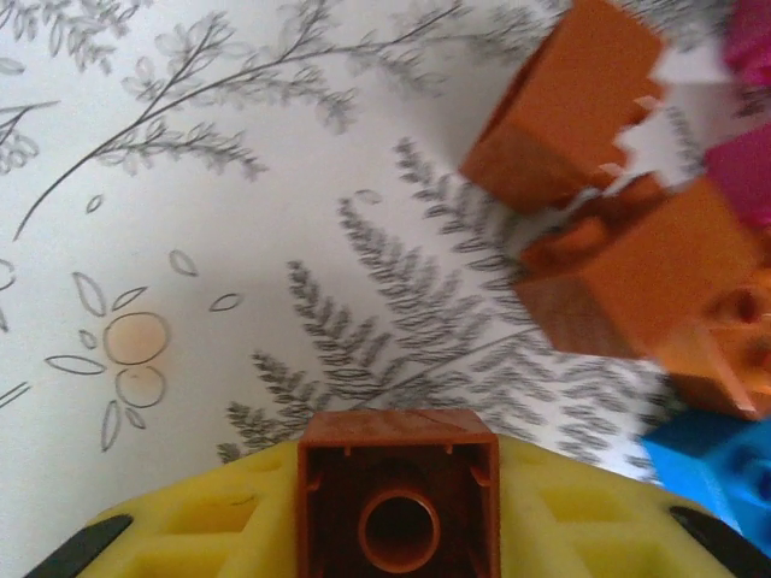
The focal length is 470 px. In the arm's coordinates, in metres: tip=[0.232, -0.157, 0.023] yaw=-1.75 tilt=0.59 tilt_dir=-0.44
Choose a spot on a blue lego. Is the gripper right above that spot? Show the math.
Blue lego: pixel (711, 458)
Spot straight below the gripper: (398, 461)
Offset right in the picture ≈ 0.063 m
Offset up in the picture ≈ -0.002 m
Picture right, in the arm's axes = (cos(yaw), sin(yaw)) = (cos(-1.75), sin(-1.75)) = (-0.178, -0.984)
Picture up, in the arm's axes = (-sin(yaw), cos(yaw)) = (0.984, -0.178)
Move = offset right * picture right + offset up * picture up = 0.063 * (-0.178, -0.984) + (-0.002) * (0.984, -0.178) = (-0.013, -0.062) m
Target = tip + move = (0.232, -0.157) + (-0.013, -0.062) = (0.219, -0.219) m
Length of the move = sqrt((-0.013)^2 + (-0.062)^2) = 0.063 m
Lined up (within 0.02 m)? 0.063 >= 0.02, so no
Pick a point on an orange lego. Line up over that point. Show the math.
Orange lego: pixel (643, 258)
Spot straight below the gripper: (398, 461)
Offset right in the picture ≈ 0.039 m
Offset up in the picture ≈ 0.037 m
Picture right, in the arm's axes = (cos(yaw), sin(yaw)) = (cos(-1.75), sin(-1.75)) = (-0.178, -0.984)
Picture up, in the arm's axes = (-sin(yaw), cos(yaw)) = (0.984, -0.178)
Move = offset right * picture right + offset up * picture up = 0.039 * (-0.178, -0.984) + 0.037 * (0.984, -0.178) = (0.029, -0.045) m
Target = tip + move = (0.232, -0.157) + (0.029, -0.045) = (0.261, -0.202) m
Length of the move = sqrt(0.029^2 + (-0.045)^2) = 0.054 m
Already lined up (within 0.02 m)? 0.054 >= 0.02, so no
